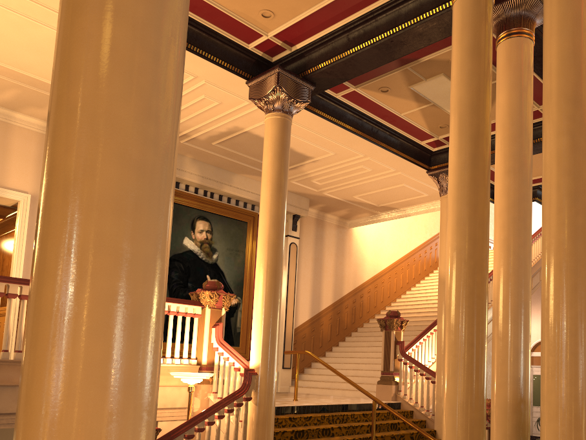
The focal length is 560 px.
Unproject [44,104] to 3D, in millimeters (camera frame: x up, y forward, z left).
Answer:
(1850, 10159, 4117)

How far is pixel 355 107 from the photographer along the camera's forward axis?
29.9 ft

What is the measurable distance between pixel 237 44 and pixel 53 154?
255 inches

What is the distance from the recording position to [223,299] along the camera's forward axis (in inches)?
315

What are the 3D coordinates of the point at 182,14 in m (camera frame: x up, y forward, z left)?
(0.59, 1.79, 0.32)

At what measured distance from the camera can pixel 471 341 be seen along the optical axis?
4.26m

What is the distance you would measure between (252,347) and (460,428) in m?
3.38

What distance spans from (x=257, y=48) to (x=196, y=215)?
5301 mm

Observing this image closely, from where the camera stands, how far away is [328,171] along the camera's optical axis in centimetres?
1224

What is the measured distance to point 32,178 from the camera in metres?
10.6

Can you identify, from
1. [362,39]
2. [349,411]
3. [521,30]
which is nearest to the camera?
[521,30]

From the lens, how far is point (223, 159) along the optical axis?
12.1 m

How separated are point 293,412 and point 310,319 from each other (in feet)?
20.2

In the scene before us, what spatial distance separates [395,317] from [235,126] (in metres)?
4.67

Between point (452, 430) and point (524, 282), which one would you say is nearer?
point (452, 430)

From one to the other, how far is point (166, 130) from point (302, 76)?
6.40 m

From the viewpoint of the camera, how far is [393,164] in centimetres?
1168

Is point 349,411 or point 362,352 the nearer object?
point 349,411

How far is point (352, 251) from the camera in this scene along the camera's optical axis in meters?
16.1

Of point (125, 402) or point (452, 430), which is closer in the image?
point (125, 402)

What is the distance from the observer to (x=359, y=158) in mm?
11501

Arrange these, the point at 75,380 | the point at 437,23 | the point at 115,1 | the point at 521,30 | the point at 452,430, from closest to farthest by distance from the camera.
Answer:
the point at 75,380 → the point at 115,1 → the point at 452,430 → the point at 521,30 → the point at 437,23

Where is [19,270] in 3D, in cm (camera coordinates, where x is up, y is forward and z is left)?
(-90, 1004, 463)
